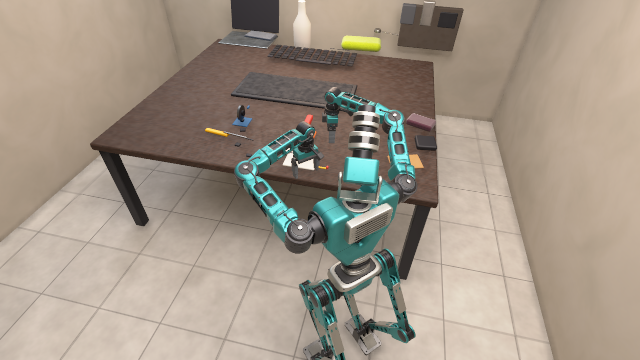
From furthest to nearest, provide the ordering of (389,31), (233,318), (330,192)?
(389,31) → (330,192) → (233,318)

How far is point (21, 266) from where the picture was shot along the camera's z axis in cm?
226.4

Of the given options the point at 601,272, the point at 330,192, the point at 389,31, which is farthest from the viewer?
the point at 389,31

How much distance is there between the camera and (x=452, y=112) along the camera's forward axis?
3.709 m

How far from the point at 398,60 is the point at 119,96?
2575 mm

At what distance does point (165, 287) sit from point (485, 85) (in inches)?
130.47

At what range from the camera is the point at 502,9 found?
9.822 ft

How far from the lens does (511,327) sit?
79.78 inches

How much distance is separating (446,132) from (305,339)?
97.95 inches

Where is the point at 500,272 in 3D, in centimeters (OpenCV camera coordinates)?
(119.4, 61.2, 230.3)

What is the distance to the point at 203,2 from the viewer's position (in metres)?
3.534

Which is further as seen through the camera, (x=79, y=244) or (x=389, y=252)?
(x=79, y=244)

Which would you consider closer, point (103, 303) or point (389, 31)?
point (103, 303)

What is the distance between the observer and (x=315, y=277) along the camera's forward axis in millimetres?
2247

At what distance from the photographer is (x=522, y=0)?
9.578 feet

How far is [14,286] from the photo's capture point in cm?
215.7

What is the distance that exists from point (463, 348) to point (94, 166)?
314.1cm

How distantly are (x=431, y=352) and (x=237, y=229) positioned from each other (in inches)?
58.34

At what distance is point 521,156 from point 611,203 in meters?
1.186

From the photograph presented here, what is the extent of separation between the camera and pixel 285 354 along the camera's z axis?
188.9 cm

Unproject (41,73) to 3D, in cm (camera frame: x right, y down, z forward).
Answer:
(-199.4, -76.2, 249.2)

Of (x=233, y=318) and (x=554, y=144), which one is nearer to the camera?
(x=233, y=318)

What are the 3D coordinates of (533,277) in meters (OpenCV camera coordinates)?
(1.389, 0.634, 2.264)
